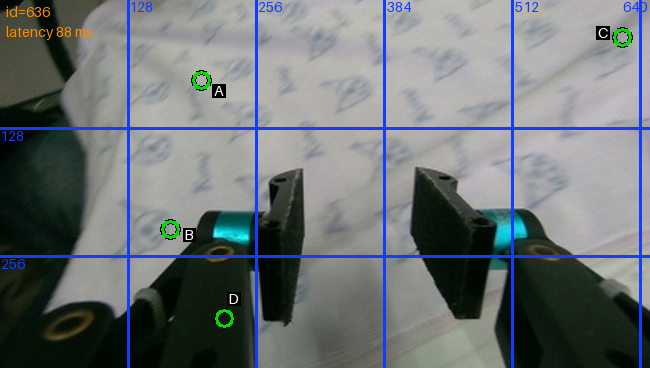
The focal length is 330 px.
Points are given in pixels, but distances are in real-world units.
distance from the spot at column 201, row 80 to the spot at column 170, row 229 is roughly 4 inches
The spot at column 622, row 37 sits 7 inches from the camera.
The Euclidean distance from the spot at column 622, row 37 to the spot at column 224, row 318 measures 10 inches.
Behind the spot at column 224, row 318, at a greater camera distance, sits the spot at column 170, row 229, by 4 inches.
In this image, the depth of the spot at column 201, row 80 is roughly 9 inches.
